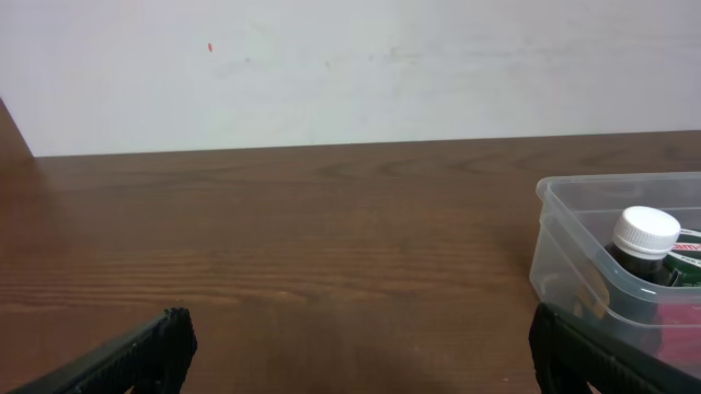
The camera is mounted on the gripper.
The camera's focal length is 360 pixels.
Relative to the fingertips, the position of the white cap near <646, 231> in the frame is higher.
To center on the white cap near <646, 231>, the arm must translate right.
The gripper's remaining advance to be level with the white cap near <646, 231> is 4.2 inches.
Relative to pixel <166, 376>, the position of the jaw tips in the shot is higher.
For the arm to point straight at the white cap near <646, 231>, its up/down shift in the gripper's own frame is 1.5 inches down.
